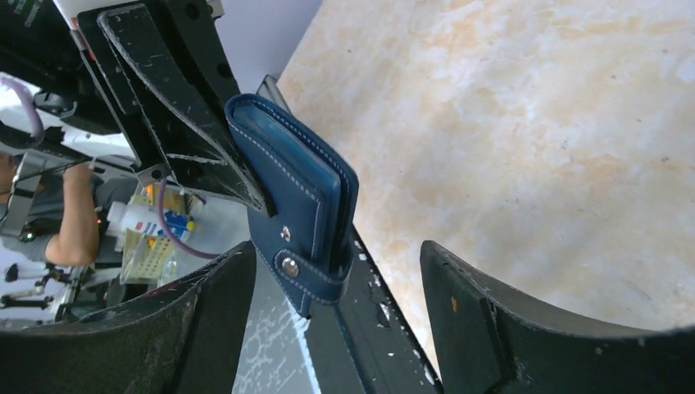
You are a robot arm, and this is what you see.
L/R offset to the metal snap at (290, 267) ... 2 centimeters to the left
the navy-blue stitched folding card holder at (300, 238) distance along gripper axis ... 1 centimeter
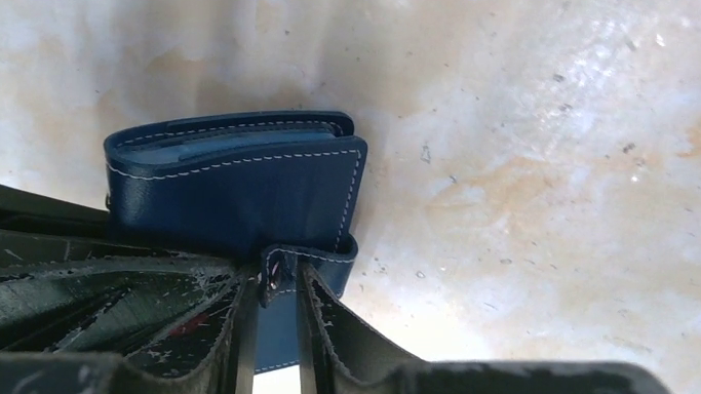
L/R offset to the navy-blue stitched folding card holder at (234, 185) ... 1 centimeter to the left
